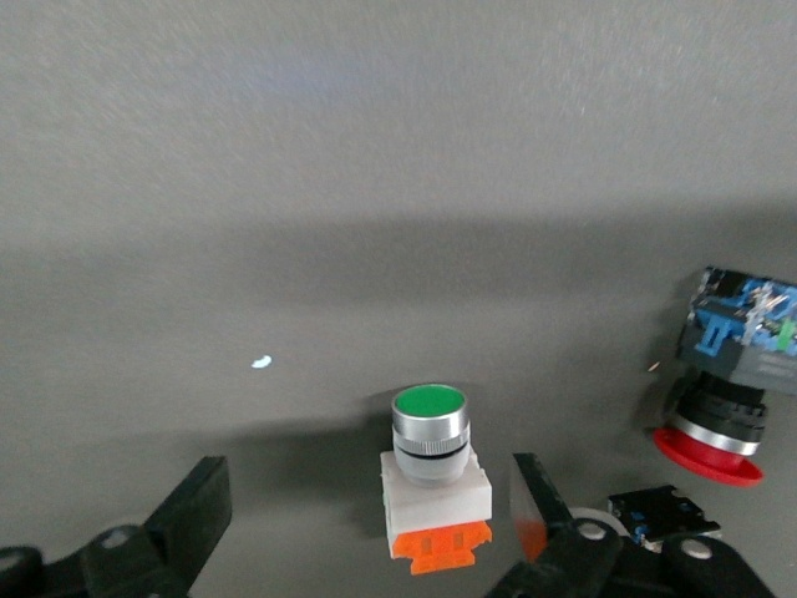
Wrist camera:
The white-bodied button @ (437,479) sideways from the fingers: how far?
a. 22 mm left
b. 22 mm right
b
Tell me whether the white-bodied button @ (437,479) is above or below the gripper axis in the wrist view, and how far.
3 mm up
How far away from the viewer does the white-bodied button @ (437,479) sit?
a. 164 mm
b. 322 mm
a
